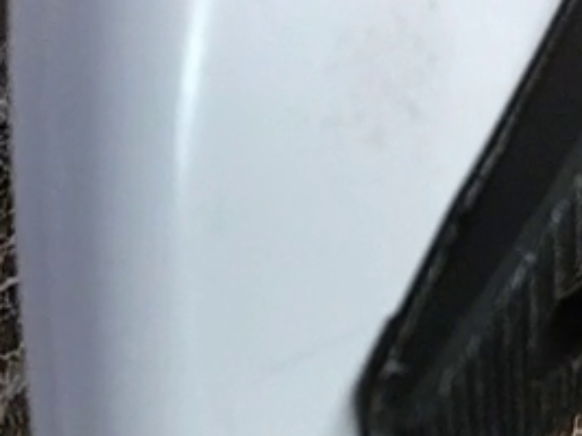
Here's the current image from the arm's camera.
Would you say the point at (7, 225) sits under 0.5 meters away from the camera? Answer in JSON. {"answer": true}
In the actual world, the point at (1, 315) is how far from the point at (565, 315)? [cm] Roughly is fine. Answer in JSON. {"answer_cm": 17}
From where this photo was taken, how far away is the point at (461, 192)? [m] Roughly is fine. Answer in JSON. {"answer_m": 0.06}
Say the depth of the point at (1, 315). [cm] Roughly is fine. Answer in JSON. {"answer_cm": 20}
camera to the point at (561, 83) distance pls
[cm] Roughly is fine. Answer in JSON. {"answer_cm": 6}
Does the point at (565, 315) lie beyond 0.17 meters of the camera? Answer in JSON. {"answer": false}
